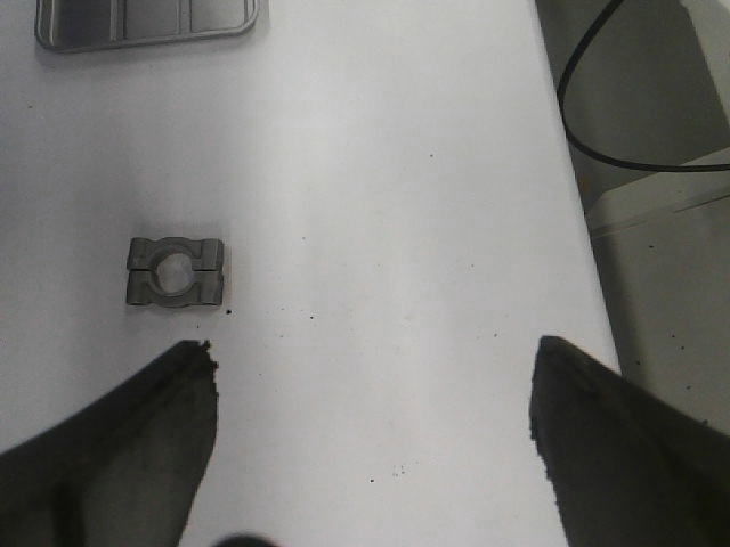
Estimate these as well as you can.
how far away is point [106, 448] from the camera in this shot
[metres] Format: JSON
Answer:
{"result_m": 0.074}
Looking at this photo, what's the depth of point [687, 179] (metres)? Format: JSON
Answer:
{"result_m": 0.703}
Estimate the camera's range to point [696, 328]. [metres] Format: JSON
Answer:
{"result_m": 0.649}
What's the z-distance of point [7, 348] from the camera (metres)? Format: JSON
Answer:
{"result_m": 0.329}
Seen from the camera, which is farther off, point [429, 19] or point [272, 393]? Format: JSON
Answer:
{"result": "point [429, 19]"}
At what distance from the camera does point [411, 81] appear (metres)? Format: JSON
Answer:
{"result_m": 0.365}
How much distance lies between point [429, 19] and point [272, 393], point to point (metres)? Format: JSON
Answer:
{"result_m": 0.260}
